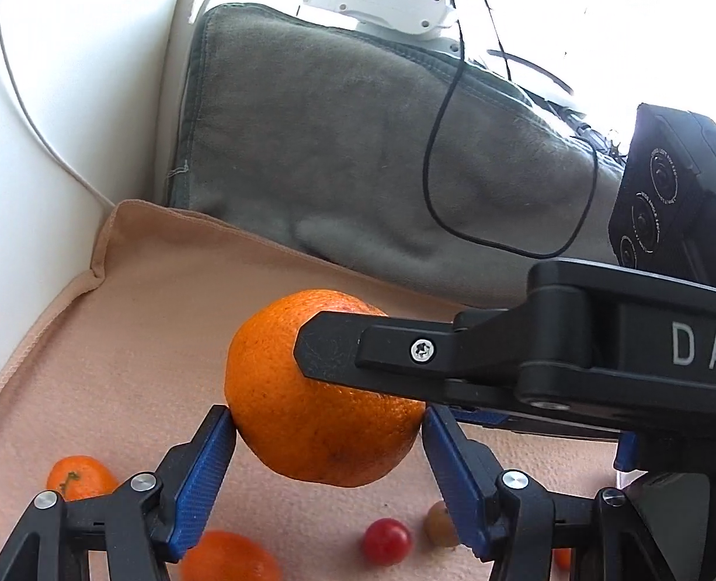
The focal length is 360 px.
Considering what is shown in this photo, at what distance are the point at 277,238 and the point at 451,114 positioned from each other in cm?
17.0

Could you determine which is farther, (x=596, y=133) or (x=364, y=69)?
(x=596, y=133)

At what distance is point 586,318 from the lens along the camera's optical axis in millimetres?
41

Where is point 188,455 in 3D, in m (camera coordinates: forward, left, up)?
(0.079, 0.044, -0.043)

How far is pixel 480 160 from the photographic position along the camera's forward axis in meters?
0.24

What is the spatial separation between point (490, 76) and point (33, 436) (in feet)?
1.18

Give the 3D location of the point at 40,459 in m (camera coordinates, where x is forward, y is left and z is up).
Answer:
(0.112, 0.159, -0.082)

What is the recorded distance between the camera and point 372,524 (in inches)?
5.90

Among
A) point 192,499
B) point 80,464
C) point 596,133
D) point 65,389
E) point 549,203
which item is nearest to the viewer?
point 192,499

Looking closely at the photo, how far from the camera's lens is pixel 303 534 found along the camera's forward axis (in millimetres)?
144

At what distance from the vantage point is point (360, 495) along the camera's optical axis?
171 millimetres

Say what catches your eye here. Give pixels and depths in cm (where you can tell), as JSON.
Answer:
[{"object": "red cherry tomato", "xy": [386, 541], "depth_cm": 14.1}, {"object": "grey cushion", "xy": [348, 151], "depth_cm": 25.7}, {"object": "large orange", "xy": [313, 396], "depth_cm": 9.6}, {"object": "brownish small fruit", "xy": [440, 525], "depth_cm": 15.6}, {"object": "black cable", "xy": [445, 105]}, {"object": "beige cloth", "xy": [150, 326], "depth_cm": 20.4}]

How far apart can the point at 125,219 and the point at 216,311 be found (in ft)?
0.33

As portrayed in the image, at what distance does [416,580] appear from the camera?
13.9 cm

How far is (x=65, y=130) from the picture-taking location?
0.14 metres

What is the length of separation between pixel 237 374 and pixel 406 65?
23.5cm

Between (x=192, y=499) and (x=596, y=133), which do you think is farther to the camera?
(x=596, y=133)

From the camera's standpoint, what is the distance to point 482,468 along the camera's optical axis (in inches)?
3.11
